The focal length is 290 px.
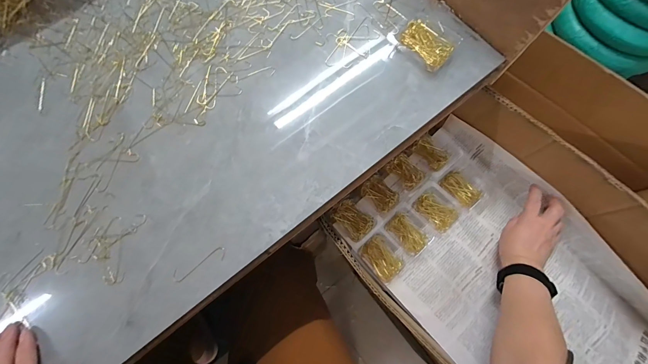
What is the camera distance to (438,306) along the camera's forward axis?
51.1 centimetres

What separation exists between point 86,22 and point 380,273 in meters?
0.61

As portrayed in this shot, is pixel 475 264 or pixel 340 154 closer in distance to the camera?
pixel 340 154

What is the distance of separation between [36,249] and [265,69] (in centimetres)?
35.6

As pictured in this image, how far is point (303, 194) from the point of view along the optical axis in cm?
36.0

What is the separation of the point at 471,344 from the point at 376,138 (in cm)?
39.1

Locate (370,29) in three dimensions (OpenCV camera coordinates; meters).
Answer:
(0.068, -0.221, 0.426)

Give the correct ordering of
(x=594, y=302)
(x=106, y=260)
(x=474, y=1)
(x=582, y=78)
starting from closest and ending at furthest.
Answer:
(x=106, y=260) < (x=474, y=1) < (x=594, y=302) < (x=582, y=78)

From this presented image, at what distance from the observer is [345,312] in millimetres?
1040

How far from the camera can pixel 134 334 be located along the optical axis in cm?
32.1

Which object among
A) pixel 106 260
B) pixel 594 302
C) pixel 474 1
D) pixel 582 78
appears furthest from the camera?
pixel 582 78

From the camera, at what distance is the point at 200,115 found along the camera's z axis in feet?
1.29

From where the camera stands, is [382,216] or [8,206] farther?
[382,216]

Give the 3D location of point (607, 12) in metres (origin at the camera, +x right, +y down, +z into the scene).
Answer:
(0.996, -0.595, 1.035)

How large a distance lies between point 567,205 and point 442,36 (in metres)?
0.37

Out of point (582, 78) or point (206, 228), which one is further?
point (582, 78)

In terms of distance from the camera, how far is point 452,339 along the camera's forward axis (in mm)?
491

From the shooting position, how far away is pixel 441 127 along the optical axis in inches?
24.29

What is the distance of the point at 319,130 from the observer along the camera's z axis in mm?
384

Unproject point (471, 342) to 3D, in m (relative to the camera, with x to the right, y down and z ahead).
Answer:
(0.248, 0.270, 0.495)

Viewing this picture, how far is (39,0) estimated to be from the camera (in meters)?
0.45

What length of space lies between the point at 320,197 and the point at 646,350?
0.61 meters

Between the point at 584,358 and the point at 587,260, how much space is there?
17.0 cm
